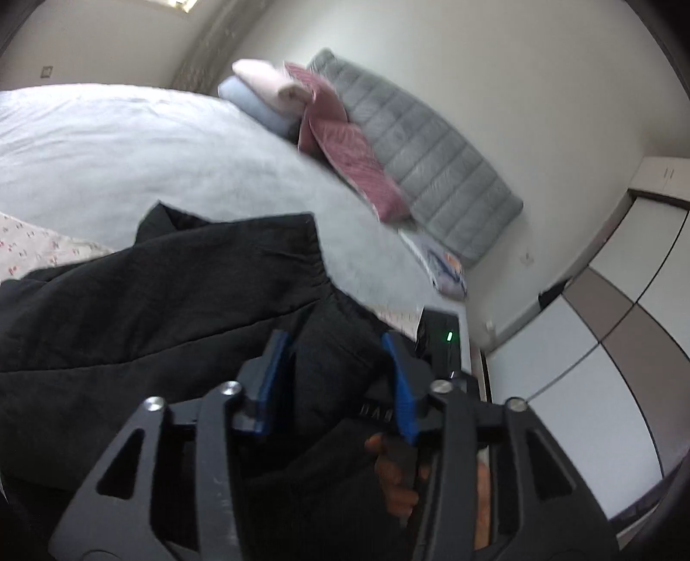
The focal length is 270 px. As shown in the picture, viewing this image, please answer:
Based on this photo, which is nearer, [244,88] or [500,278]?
[244,88]

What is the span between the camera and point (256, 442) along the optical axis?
0.202 ft

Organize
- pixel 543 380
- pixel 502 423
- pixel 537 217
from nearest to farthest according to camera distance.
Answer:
1. pixel 502 423
2. pixel 543 380
3. pixel 537 217

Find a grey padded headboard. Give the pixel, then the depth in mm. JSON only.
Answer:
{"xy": [431, 160], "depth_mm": 1460}

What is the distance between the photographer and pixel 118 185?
1.162 feet

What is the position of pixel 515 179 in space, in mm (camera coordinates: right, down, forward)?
(1157, -605, 1350)

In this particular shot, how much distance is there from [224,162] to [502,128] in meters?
1.62

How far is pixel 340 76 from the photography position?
1.46m

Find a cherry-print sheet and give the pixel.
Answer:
(30,250)

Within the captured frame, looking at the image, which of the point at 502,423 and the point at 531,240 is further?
the point at 531,240

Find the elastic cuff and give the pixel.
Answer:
(312,260)

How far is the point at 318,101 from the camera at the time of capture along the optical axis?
119.4 centimetres

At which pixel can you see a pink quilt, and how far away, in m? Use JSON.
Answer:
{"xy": [349, 147], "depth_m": 1.283}

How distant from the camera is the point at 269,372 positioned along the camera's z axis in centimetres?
8.5

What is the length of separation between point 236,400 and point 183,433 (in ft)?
0.07

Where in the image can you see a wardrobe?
[604, 345]

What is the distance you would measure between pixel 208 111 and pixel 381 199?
36.21 inches

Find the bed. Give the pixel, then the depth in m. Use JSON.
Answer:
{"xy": [130, 147], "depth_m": 0.439}

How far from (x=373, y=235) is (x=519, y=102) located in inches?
55.96

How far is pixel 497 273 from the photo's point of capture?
1.60 meters

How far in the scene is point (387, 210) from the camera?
4.010 ft

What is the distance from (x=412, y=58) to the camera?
50.91 inches

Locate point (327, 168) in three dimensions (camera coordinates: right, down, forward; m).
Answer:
(-0.042, -0.547, 1.315)
